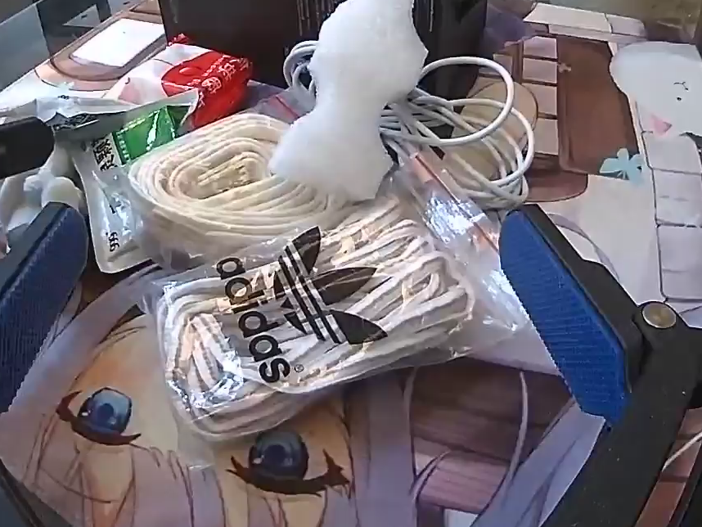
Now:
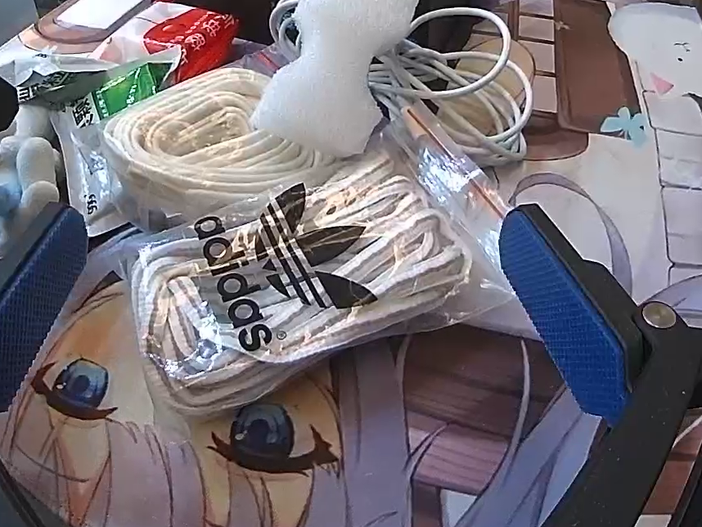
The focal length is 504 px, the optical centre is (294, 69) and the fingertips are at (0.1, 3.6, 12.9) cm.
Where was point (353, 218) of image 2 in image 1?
[365, 259]
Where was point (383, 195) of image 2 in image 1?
[393, 238]
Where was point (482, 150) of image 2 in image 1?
[485, 194]
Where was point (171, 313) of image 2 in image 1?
[195, 348]
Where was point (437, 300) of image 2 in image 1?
[443, 335]
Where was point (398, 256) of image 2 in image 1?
[406, 295]
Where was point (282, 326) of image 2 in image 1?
[299, 360]
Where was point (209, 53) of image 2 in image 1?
[225, 96]
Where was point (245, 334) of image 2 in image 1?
[265, 367]
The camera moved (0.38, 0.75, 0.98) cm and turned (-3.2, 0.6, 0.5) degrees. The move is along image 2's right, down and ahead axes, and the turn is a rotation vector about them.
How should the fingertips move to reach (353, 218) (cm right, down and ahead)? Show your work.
Same point in image 1: (365, 259)
Lens distortion: small
With the camera's turn undone = (365, 259) rotated by (3.2, -0.6, -0.5) degrees = (360, 227)
Shift in y = 227 − 218 = 9 px, too small to triangulate
Depth by eye ≈ 14.2 cm
Right of the camera = (x − centre x) × depth / focal length = (353 − 294) × 14.2 / 504 = 1.7 cm
Down from the camera = (y − centre y) × depth / focal length = (218 − 69) × 14.2 / 504 = 4.2 cm
Offset = (right, down, depth) − fingertips = (1.7, 4.2, 14.2) − (0.1, 3.6, 12.9) = (1.6, 0.6, 1.3) cm
Is that point where the fingertips would close? maybe
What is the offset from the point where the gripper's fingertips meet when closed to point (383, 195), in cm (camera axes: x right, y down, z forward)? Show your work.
Same point in image 1: (393, 238)
Lens distortion: too large to triangulate
Depth by eye ≈ 14.8 cm
Right of the camera = (x − centre x) × depth / focal length = (383 − 294) × 14.8 / 504 = 2.6 cm
Down from the camera = (y − centre y) × depth / focal length = (195 − 69) × 14.8 / 504 = 3.7 cm
Offset = (right, down, depth) − fingertips = (2.6, 3.7, 14.8) − (0.1, 3.6, 12.9) = (2.5, 0.1, 1.9) cm
Is that point where the fingertips would close? no
